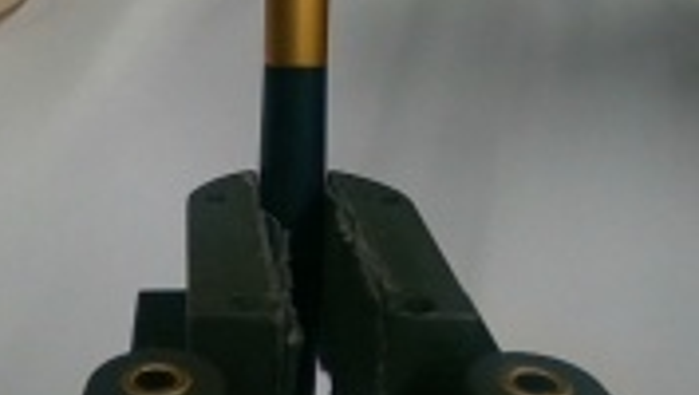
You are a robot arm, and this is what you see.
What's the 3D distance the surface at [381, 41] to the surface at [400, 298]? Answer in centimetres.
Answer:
27.4 cm.
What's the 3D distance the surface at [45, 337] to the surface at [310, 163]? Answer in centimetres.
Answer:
14.7 cm.
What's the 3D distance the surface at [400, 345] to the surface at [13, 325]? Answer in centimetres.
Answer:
17.5 cm.
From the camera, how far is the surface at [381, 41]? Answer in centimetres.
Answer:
33.2 cm.
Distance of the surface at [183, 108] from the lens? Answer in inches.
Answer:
11.1 in.
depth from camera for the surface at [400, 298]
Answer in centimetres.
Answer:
6.7 cm.
